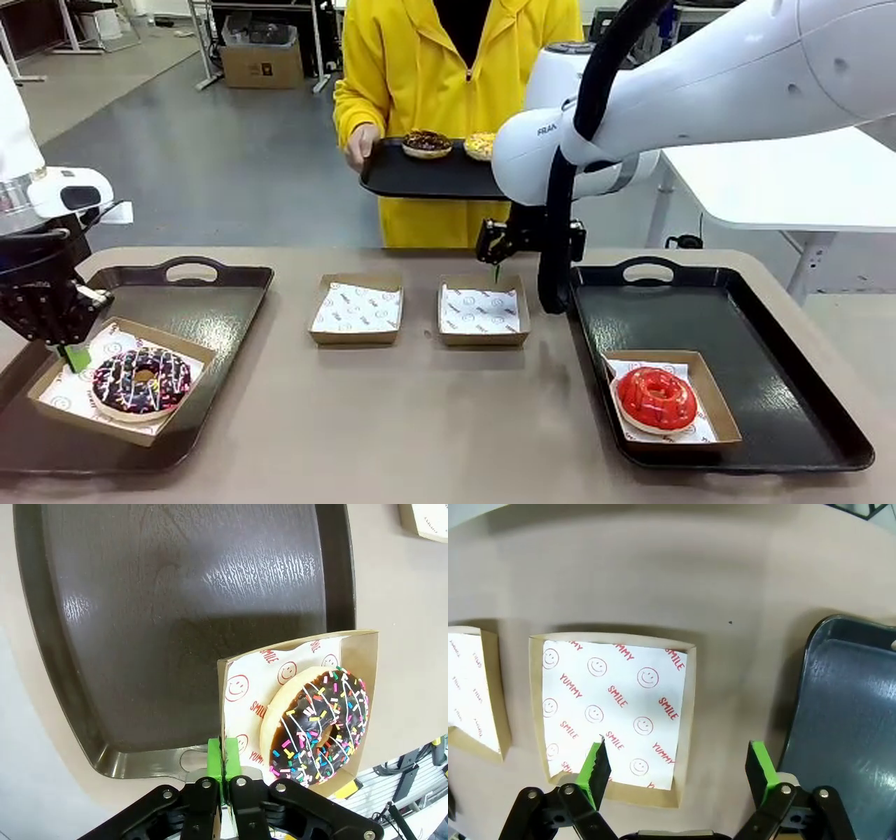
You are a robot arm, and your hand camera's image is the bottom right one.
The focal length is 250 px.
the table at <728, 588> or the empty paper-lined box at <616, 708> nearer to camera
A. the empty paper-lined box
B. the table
B.
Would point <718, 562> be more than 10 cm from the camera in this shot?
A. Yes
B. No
A.
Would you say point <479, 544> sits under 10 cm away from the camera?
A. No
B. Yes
A.
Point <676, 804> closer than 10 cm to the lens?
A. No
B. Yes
A.
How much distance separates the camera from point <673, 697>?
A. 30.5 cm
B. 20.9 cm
B.
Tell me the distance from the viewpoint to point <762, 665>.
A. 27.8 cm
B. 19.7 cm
B.
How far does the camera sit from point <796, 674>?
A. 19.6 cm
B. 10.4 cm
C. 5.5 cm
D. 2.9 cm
A.
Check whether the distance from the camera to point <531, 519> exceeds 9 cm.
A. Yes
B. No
A.
